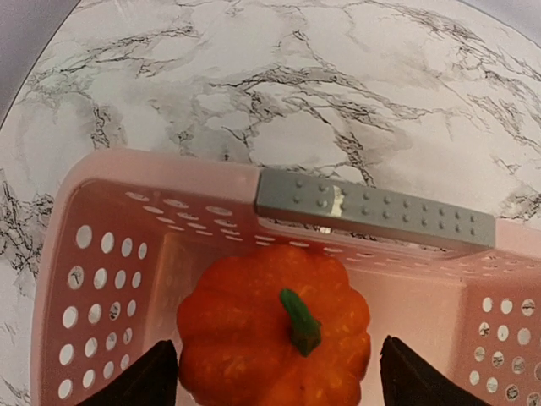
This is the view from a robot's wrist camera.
Q1. Report the depth value at the spot at x=221, y=249. Answer in cm. Use a full sentence.
A1. Relative to the camera, the spot at x=221, y=249 sits at a depth of 15.4 centimetres.

Q2. What's the distance to the spot at x=263, y=14 from the camera position, in cm? Use a full sentence.
A2. The z-distance from the camera to the spot at x=263, y=14 is 19.8 centimetres.

Q3. camera distance: the spot at x=50, y=68 less than the spot at x=489, y=32?
A3. yes

Q4. Please tell me whether the spot at x=162, y=216 or the spot at x=178, y=23 is farther from the camera. Use a full sentence.
A4. In terms of distance to the camera, between the spot at x=162, y=216 and the spot at x=178, y=23 the larger belongs to the spot at x=178, y=23.

